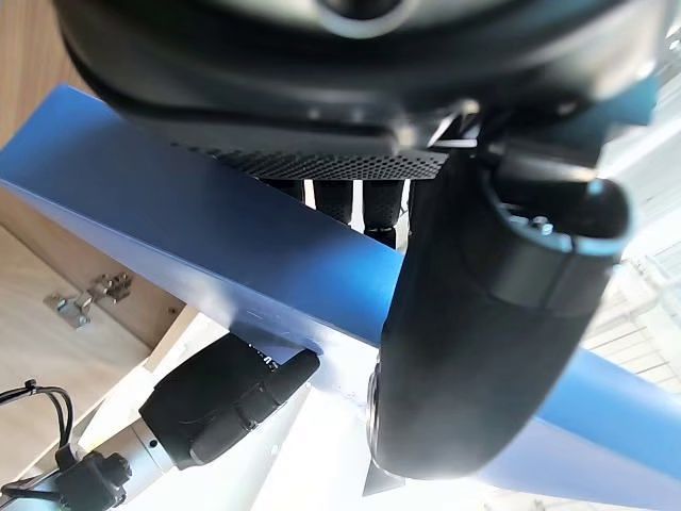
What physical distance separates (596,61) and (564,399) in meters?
0.125

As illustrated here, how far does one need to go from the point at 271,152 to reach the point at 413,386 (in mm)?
56

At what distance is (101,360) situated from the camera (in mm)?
447

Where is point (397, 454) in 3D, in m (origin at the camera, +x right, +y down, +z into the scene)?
(0.010, 0.044, 0.076)

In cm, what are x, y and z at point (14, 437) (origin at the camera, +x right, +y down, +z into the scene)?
(-39.7, 19.5, 35.7)

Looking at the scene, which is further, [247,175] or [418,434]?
[247,175]

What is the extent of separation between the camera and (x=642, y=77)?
4.1 centimetres

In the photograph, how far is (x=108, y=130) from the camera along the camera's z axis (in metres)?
0.104

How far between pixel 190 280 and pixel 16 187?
0.056 metres

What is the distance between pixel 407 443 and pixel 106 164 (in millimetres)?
120

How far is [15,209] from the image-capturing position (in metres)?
0.459

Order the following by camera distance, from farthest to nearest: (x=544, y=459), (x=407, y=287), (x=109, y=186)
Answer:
(x=544, y=459) → (x=109, y=186) → (x=407, y=287)

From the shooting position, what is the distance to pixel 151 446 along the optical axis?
251mm

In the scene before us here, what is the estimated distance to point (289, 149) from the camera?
0.062 meters

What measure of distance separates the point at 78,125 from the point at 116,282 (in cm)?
49.2

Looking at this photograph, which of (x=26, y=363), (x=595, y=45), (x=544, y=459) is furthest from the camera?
(x=26, y=363)

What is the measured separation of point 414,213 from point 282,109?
64 millimetres

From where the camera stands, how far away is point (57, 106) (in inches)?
4.16

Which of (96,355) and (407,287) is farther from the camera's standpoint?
(96,355)

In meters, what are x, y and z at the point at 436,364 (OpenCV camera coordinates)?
(0.015, 0.017, 0.057)

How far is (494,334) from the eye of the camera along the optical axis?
0.168 feet

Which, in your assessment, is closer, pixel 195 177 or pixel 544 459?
pixel 195 177

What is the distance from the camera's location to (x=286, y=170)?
8.5cm
